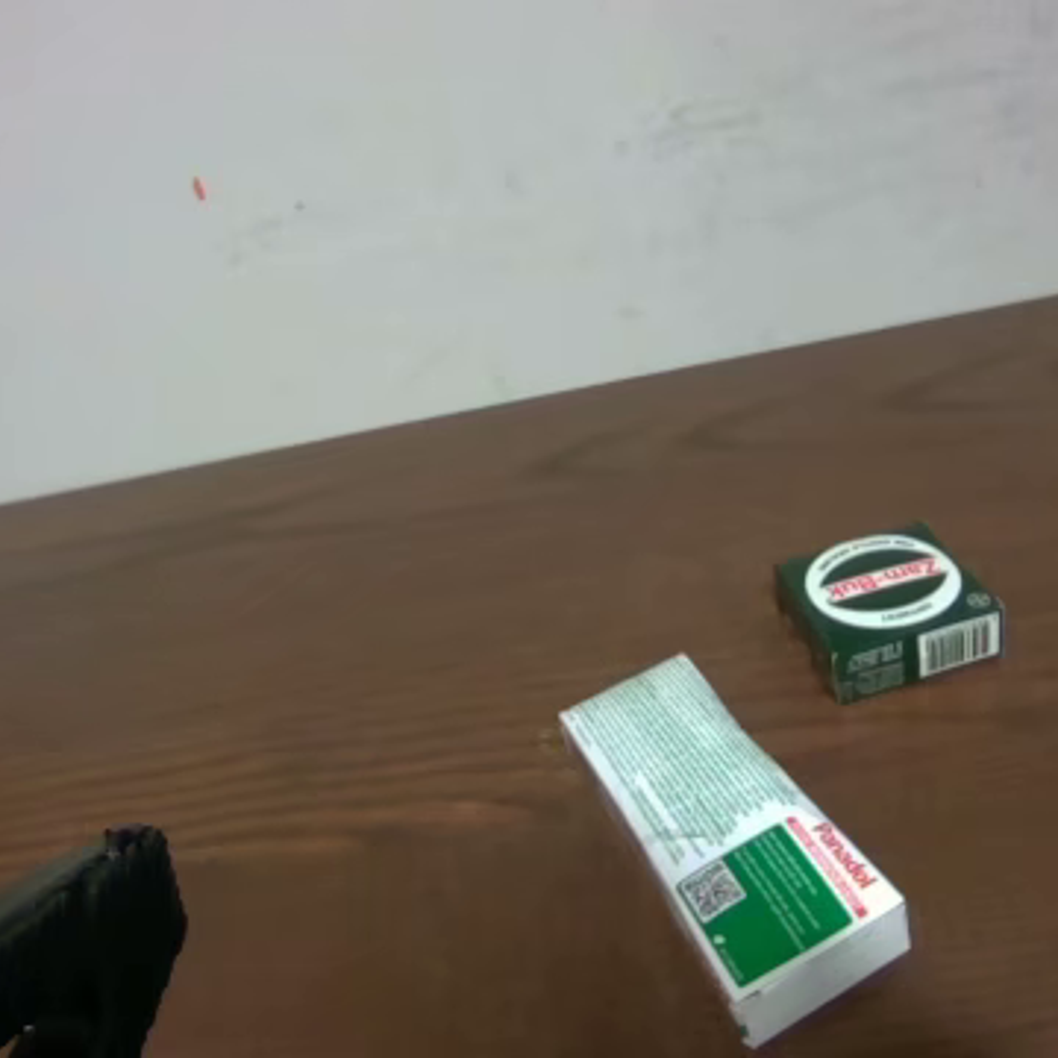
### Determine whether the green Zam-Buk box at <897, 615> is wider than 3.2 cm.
yep

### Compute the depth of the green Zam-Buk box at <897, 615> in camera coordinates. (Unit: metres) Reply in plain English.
The camera is separated from the green Zam-Buk box at <897, 615> by 0.335 m.

